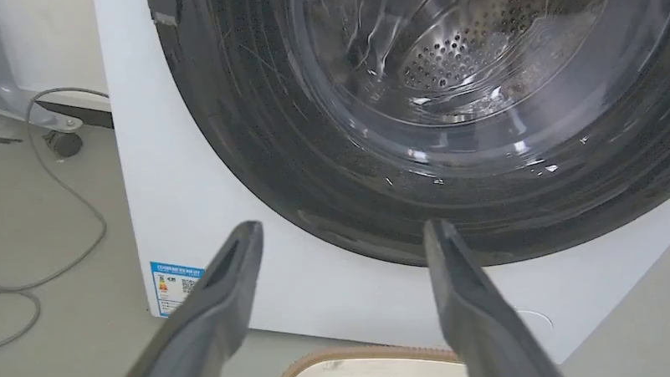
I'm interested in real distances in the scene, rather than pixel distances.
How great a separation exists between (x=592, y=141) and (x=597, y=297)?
23.5 centimetres

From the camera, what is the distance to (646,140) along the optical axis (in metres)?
0.354

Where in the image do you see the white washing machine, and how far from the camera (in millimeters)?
(197,211), 448 millimeters

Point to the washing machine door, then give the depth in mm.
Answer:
(472,52), 389 mm

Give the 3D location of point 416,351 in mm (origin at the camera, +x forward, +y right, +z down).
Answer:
(432, 88, 178)

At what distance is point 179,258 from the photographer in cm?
49.2

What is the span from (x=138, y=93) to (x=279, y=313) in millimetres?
318

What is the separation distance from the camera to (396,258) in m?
0.434

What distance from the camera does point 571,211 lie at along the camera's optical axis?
15.33 inches

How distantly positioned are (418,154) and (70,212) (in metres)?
0.660

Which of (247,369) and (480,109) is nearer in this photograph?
(480,109)

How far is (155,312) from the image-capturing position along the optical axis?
22.07 inches

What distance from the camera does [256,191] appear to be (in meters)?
0.391

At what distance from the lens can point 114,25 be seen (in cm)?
34.0

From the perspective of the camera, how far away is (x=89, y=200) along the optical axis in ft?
2.594

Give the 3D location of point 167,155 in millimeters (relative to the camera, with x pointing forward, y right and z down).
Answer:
(410, -164, -32)

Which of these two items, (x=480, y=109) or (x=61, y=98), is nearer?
(x=480, y=109)

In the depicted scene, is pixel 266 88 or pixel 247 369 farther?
pixel 247 369

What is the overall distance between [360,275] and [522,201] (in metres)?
0.203
